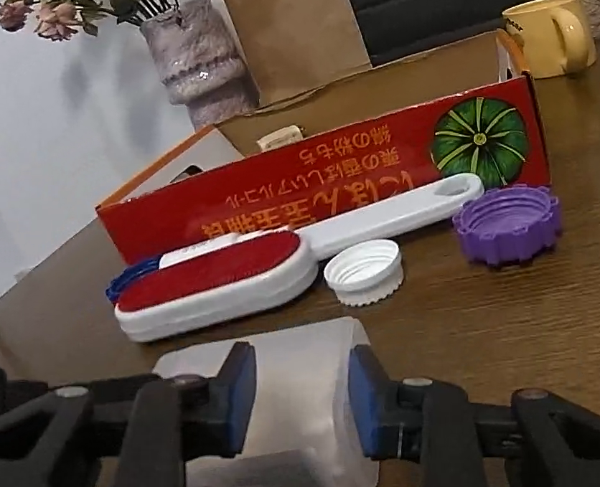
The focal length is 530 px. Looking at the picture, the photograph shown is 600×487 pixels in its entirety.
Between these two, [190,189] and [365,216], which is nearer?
[365,216]

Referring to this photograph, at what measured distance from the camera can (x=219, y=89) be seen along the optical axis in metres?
0.81

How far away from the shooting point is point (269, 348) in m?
0.16

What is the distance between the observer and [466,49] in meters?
0.47

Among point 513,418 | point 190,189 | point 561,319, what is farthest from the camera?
point 190,189

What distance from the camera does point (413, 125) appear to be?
0.991ft

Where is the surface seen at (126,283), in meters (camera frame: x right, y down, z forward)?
(-0.129, 0.030, 0.382)

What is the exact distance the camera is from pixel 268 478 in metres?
0.13

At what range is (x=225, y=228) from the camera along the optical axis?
0.38 meters

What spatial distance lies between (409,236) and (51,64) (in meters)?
1.00

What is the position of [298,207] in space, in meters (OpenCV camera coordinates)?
(-0.001, -0.023, 0.351)

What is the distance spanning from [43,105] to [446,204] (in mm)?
1068

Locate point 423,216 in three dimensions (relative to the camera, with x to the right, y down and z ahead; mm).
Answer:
(70, -15, 297)

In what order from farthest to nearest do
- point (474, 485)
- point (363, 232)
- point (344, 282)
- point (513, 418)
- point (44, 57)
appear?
point (44, 57)
point (363, 232)
point (344, 282)
point (513, 418)
point (474, 485)

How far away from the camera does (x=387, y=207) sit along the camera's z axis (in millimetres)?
310

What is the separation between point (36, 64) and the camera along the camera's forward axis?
3.378 feet

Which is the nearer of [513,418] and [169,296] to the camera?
[513,418]

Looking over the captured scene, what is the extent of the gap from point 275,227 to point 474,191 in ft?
0.45

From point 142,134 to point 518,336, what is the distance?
95.6 centimetres

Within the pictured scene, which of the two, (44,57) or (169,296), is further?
(44,57)

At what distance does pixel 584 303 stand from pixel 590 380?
4.6 centimetres

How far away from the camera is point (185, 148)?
533mm

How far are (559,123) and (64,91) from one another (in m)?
1.00
